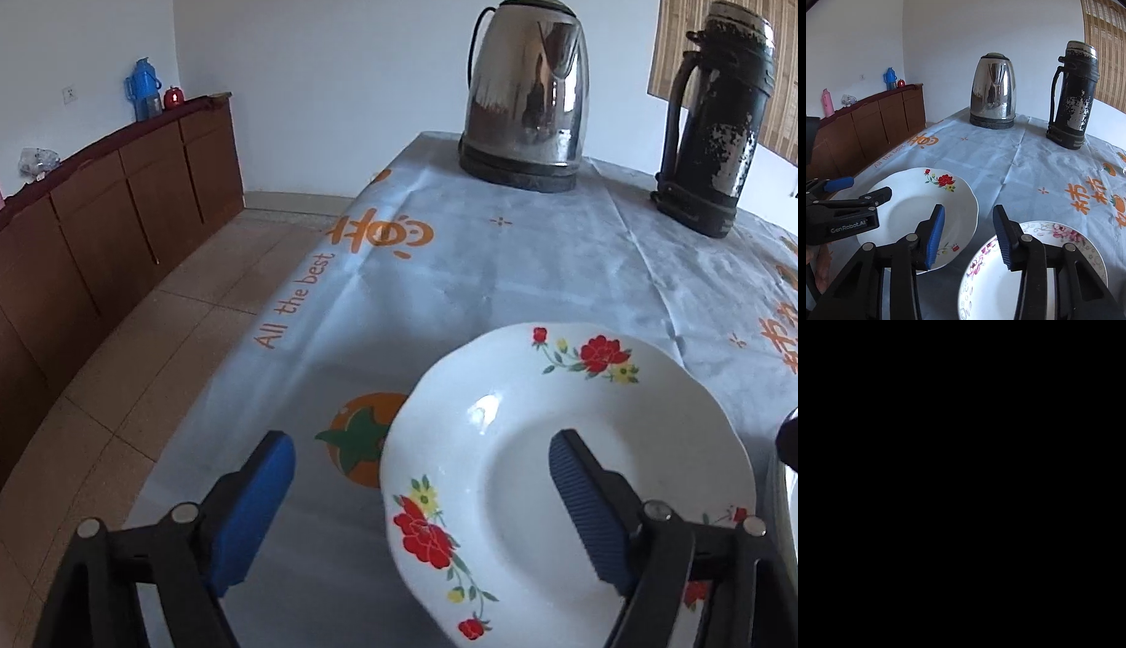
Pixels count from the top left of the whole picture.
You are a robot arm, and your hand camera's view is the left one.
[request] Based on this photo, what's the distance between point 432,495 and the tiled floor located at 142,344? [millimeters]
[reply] Around 1618mm
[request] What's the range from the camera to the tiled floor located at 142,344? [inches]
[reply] Around 52.0in
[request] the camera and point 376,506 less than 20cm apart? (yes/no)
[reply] Yes
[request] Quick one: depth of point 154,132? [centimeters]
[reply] Around 132.2cm
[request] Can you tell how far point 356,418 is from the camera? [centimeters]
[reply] Around 18.0cm
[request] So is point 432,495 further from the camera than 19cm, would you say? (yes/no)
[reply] No
